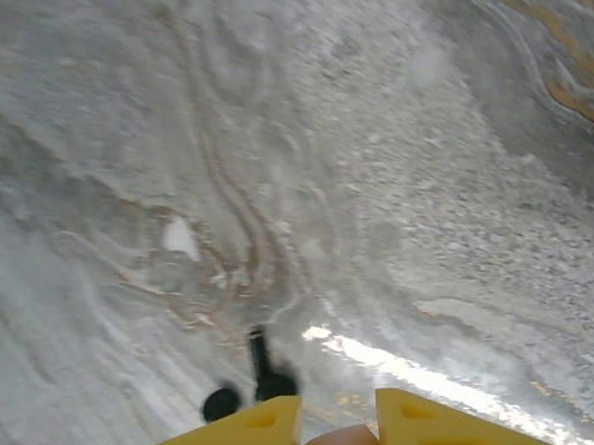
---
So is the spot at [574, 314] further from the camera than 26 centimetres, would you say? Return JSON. {"estimate": false}
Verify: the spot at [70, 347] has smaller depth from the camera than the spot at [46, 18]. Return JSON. {"estimate": false}
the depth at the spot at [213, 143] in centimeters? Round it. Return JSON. {"estimate_cm": 19}
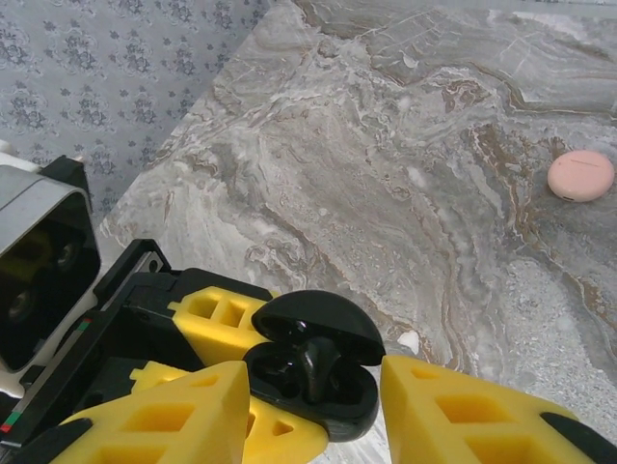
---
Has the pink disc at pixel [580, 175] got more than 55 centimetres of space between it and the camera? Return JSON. {"estimate": false}
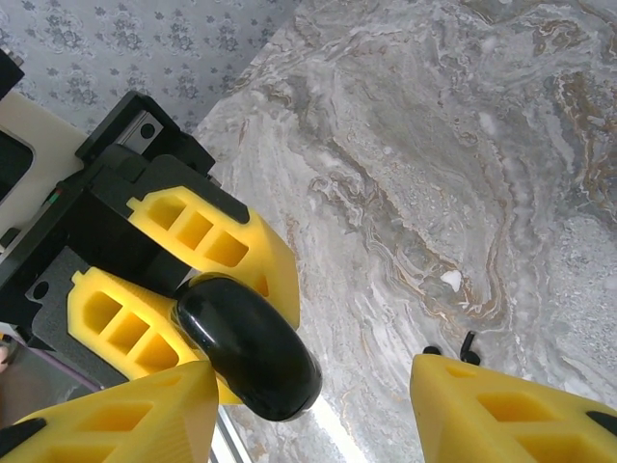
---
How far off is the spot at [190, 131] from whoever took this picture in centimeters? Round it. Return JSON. {"estimate_cm": 75}
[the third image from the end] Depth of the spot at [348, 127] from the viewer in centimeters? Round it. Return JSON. {"estimate_cm": 15}
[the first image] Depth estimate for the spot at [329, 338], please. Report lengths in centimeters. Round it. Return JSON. {"estimate_cm": 17}
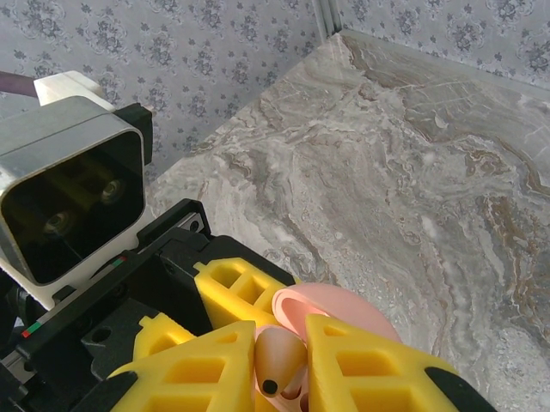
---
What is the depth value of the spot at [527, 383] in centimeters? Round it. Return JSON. {"estimate_cm": 31}
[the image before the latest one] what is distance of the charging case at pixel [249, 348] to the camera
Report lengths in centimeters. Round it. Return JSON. {"estimate_cm": 10}
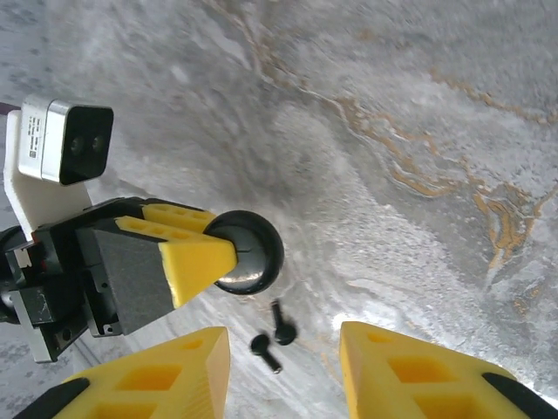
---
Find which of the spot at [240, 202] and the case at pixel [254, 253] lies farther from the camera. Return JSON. {"estimate": "spot at [240, 202]"}
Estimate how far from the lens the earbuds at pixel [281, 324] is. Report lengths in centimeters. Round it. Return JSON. {"estimate_cm": 26}
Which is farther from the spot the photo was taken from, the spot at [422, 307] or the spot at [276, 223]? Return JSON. {"estimate": "spot at [276, 223]"}
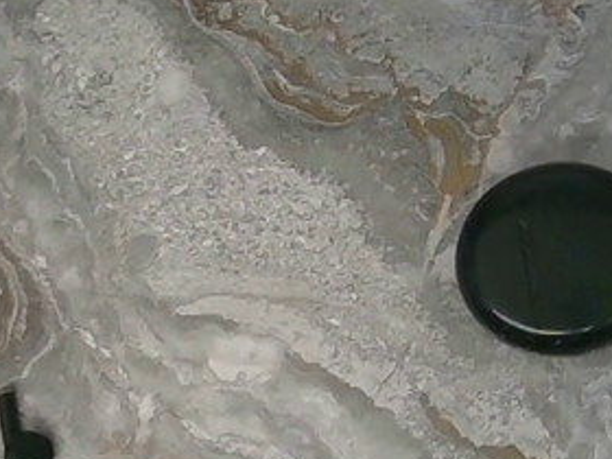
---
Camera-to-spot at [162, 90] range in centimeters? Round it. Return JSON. {"estimate_cm": 29}
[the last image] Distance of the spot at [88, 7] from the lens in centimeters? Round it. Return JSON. {"estimate_cm": 30}
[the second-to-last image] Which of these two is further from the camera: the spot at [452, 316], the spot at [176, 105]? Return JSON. {"estimate": "spot at [176, 105]"}
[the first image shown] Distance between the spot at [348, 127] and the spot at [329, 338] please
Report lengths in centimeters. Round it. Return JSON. {"estimate_cm": 8}
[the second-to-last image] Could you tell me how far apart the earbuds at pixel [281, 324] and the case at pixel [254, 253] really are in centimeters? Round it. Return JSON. {"estimate_cm": 10}
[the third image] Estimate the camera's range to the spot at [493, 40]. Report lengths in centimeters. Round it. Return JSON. {"estimate_cm": 44}
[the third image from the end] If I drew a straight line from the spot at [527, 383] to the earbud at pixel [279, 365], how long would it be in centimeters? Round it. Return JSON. {"estimate_cm": 35}
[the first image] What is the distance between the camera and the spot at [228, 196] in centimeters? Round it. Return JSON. {"estimate_cm": 19}
